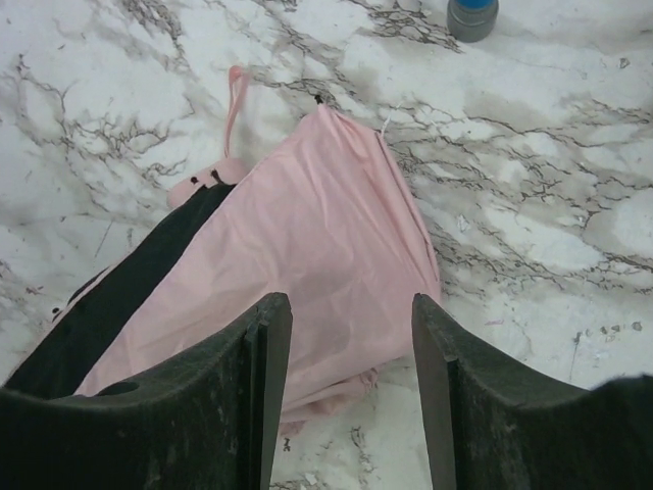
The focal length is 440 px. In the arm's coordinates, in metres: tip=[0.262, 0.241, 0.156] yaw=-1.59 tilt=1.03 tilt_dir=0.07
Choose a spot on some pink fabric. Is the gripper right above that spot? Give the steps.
Pink fabric: at (315, 235)
Where the gripper would land: (371, 306)
Offset right in the image ≈ -0.024 m
Offset up in the image ≈ 0.032 m
Image right, in the arm's axes = (cos(yaw), sin(yaw)) = (cos(-1.59), sin(-1.59)) = (-0.019, -1.000)
Image up, in the arm's axes = (-sin(yaw), cos(yaw)) = (1.000, -0.019)
Move = offset right × image right + offset up × image up = -0.024 × (-0.019, -1.000) + 0.032 × (1.000, -0.019) = (0.032, 0.023) m
New position = tip + move = (0.262, 0.241) + (0.032, 0.023) = (0.294, 0.264) m
Length of the move = √(0.032² + 0.023²) = 0.039 m
Lined up (within 0.02 m)? 0.039 ≥ 0.02, so no
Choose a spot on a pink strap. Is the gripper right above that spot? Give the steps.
Pink strap: at (237, 76)
Where the gripper would land: (371, 306)
Offset right in the image ≈ -0.106 m
Offset up in the image ≈ 0.166 m
Image right, in the arm's axes = (cos(yaw), sin(yaw)) = (cos(-1.59), sin(-1.59)) = (-0.019, -1.000)
Image up, in the arm's axes = (-sin(yaw), cos(yaw)) = (1.000, -0.019)
Move = offset right × image right + offset up × image up = -0.106 × (-0.019, -1.000) + 0.166 × (1.000, -0.019) = (0.168, 0.103) m
New position = tip + move = (0.262, 0.241) + (0.168, 0.103) = (0.430, 0.344) m
Length of the move = √(0.168² + 0.103²) = 0.197 m
Lined up (within 0.02 m)? 0.197 ≥ 0.02, so no
